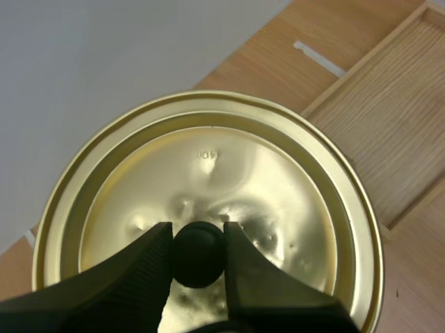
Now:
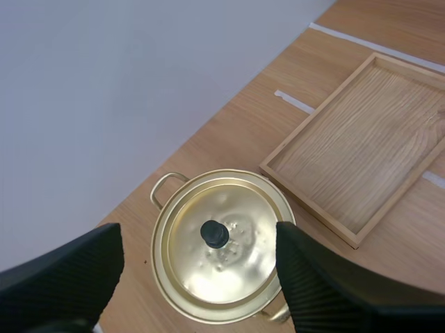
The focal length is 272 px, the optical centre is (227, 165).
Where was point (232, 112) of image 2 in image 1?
[240, 65]
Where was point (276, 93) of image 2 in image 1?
[296, 45]
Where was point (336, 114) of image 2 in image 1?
[370, 79]
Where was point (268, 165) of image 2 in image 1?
hidden
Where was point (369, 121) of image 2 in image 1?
[410, 91]
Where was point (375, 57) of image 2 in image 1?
[427, 9]
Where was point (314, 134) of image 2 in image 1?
[343, 101]
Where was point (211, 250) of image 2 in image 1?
hidden
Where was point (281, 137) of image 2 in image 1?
[301, 101]
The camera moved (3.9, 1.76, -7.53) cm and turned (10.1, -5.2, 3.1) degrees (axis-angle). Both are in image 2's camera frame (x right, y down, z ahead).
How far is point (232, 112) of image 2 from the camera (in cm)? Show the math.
Same point in image 1: (240, 65)
Lens distortion: small
Without the rotation = (240, 65) rotated by (-10.1, 5.2, -3.1) degrees = (260, 115)
Parallax in x = 260 − 232 = 28 px
Pixels from centre = 260 − 227 = 33 px
Depth = (focal length × move right − pixels from centre × move ahead) / parallax = (272 × 3.9 − 33 × (-7.53)) / 28 = (1060.8 − (-248.49)) / 28 = 1309.29 / 28 = 46.8 cm
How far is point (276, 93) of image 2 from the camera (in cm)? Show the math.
Same point in image 1: (296, 45)
Lens distortion: small
Without the rotation = (296, 45) rotated by (-10.1, 5.2, -3.1) degrees = (313, 92)
Parallax in x = 313 − 276 = 37 px
Pixels from centre = 313 − 227 = 86 px
Depth = (focal length × move right − pixels from centre × move ahead) / parallax = (272 × 3.9 − 86 × (-7.53)) / 37 = (1060.8 − (-647.58)) / 37 = 1708.38 / 37 = 46.2 cm
